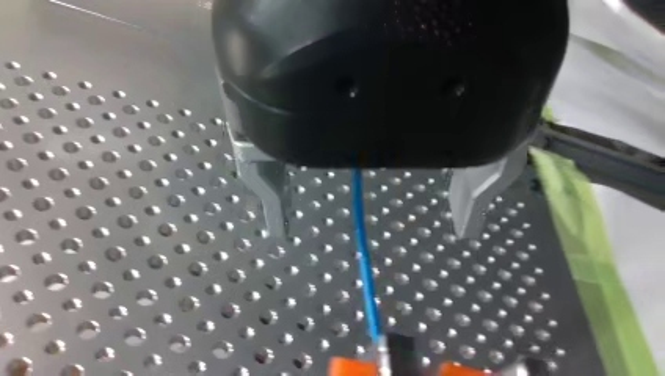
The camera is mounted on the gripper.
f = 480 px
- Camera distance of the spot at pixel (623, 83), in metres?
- Estimated at 0.607 m.
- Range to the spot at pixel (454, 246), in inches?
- It's 12.8 in away.
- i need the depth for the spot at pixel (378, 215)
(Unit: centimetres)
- Somewhere near 31.8 cm.
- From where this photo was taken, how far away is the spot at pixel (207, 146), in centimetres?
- Looks like 29.9 cm.
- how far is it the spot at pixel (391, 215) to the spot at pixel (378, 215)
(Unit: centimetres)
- Close to 1.0 cm.
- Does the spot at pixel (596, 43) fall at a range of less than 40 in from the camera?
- Yes
